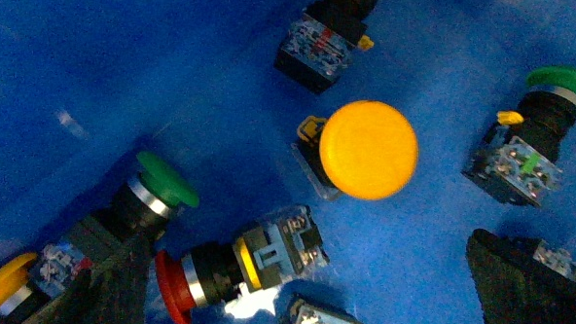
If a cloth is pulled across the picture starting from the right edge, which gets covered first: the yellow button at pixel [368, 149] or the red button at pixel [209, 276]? The yellow button.
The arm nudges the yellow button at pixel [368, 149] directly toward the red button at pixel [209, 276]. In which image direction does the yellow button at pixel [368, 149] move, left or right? Left.
